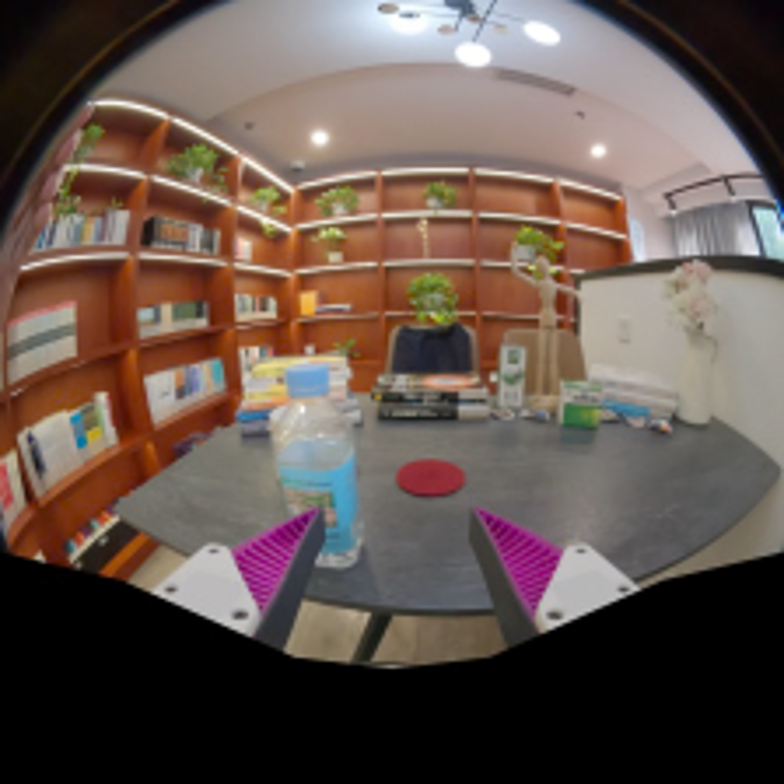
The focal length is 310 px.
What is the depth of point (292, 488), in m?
0.202
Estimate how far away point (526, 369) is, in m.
1.173
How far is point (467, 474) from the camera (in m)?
0.378
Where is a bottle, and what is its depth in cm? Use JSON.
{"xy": [313, 439], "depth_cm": 19.7}
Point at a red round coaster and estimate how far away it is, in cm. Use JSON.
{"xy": [421, 477], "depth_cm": 37.0}
